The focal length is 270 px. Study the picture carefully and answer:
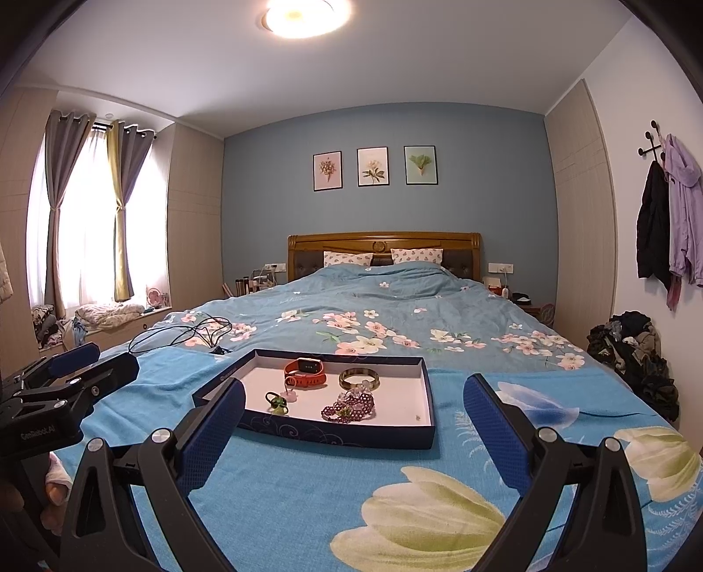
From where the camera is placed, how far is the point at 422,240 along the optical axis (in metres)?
2.274

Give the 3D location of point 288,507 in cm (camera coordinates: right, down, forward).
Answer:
(-5.5, 17.2, 17.8)

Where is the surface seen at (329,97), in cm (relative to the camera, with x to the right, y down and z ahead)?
(-22.2, -197.9, 201.0)

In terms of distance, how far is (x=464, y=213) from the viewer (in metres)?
2.212

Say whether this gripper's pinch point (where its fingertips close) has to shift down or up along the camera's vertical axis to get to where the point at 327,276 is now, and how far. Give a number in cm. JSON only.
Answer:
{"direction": "up", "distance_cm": 25.4}

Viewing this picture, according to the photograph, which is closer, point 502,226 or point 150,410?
point 150,410

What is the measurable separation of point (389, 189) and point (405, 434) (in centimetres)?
242.0

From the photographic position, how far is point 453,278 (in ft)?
6.502

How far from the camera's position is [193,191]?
232.4 cm

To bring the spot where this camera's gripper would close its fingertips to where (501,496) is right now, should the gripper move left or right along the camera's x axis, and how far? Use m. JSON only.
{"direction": "right", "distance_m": 0.130}

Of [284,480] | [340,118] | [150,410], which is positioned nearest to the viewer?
[284,480]

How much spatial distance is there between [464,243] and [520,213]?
67.5cm

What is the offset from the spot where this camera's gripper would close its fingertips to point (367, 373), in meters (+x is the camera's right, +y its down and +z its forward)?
(0.022, 0.077, 0.305)

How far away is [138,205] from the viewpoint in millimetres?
1898

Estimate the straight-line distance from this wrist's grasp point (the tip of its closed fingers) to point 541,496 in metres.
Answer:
0.100

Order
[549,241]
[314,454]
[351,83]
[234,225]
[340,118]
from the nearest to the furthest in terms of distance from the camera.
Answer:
[314,454] → [351,83] → [549,241] → [340,118] → [234,225]

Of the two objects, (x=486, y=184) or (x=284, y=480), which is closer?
(x=284, y=480)

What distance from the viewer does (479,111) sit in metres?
1.942

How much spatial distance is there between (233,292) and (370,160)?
2092 millimetres

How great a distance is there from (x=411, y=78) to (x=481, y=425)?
2.569 meters

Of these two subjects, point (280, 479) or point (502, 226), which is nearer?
point (280, 479)

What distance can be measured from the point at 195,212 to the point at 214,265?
0.652 meters

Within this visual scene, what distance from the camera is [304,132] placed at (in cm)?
239.3

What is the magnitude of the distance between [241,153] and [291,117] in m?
0.722

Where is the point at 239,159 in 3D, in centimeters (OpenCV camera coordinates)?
(-132.0, -169.6, 261.7)

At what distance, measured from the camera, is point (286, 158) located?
249.7 centimetres

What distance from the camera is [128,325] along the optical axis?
5.517ft
